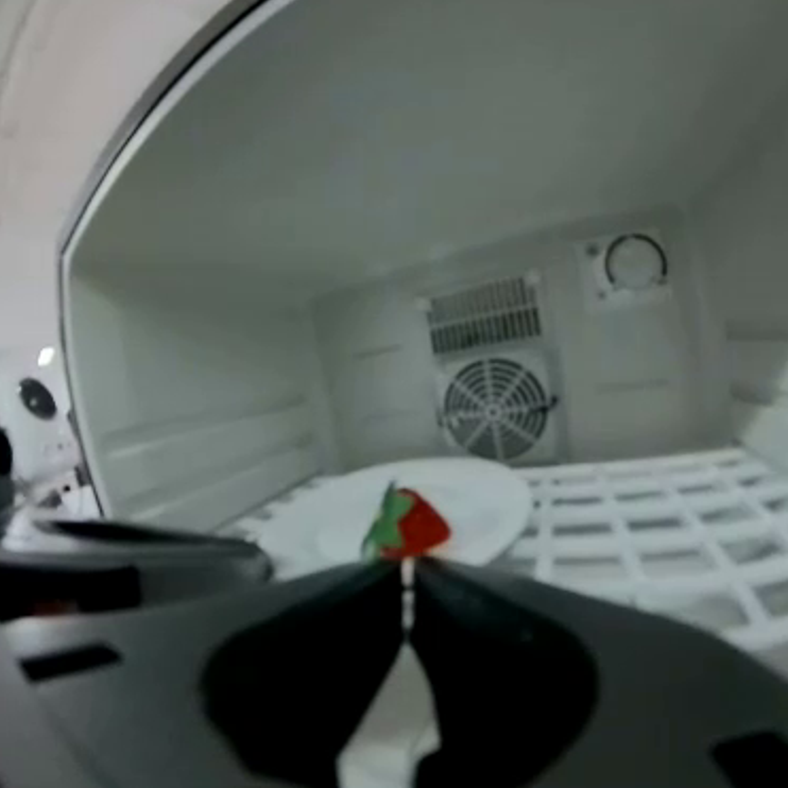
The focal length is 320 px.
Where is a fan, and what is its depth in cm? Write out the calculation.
Position in the image: (498, 402)
Opposite edges: (440, 407), (553, 407)
Apparent size = 553 - 440 = 113 px
Actual size ≈ 8.5 cm
Distance from the camera = focal length · actual size / apparent size = 320 · 8.5 / 113 = 24.1 cm
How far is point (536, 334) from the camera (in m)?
0.22
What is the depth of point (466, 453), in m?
0.25
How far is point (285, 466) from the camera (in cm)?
26.3
